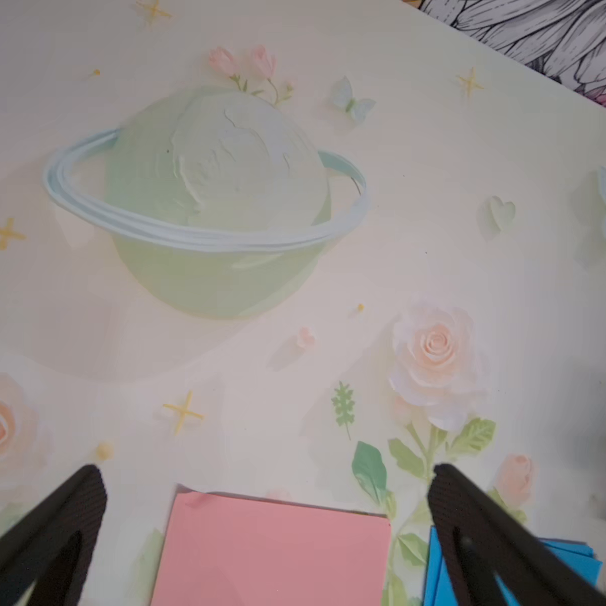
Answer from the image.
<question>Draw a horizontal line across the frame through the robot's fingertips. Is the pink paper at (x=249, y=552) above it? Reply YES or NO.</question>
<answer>NO.</answer>
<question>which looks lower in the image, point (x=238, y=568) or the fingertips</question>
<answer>In the image, point (x=238, y=568) appears lower than the fingertips.</answer>
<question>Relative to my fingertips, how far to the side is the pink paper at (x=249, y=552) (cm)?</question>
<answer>Roughly 1.7 centimetres to the left for the pink paper at (x=249, y=552).</answer>
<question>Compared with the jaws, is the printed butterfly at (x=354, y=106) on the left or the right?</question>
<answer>From what I can see, right.</answer>
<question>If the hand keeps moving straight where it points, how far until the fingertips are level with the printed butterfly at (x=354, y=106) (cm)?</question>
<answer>Close to 29.5 centimetres.</answer>
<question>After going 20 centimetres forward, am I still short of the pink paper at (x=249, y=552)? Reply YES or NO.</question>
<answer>NO</answer>
